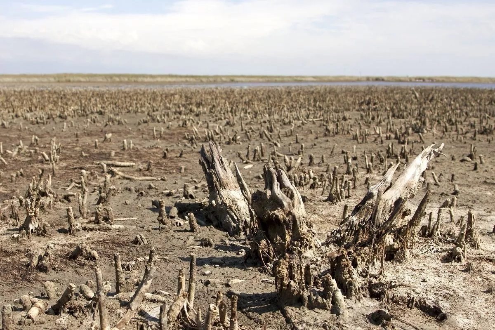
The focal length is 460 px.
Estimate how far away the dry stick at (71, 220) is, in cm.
607.0
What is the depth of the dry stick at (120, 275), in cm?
452.7
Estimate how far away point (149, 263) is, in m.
4.45
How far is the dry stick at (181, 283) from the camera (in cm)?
407.4
